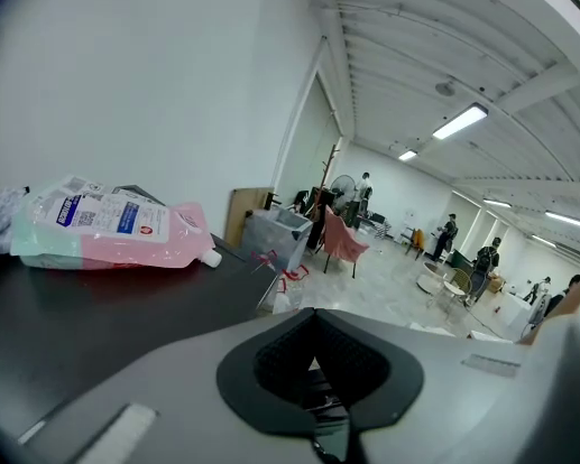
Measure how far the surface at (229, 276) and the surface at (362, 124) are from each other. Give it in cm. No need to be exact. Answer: about 470 cm
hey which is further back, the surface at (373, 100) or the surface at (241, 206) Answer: the surface at (373, 100)
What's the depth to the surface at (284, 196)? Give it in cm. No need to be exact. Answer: about 267 cm
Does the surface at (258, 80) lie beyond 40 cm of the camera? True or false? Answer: true
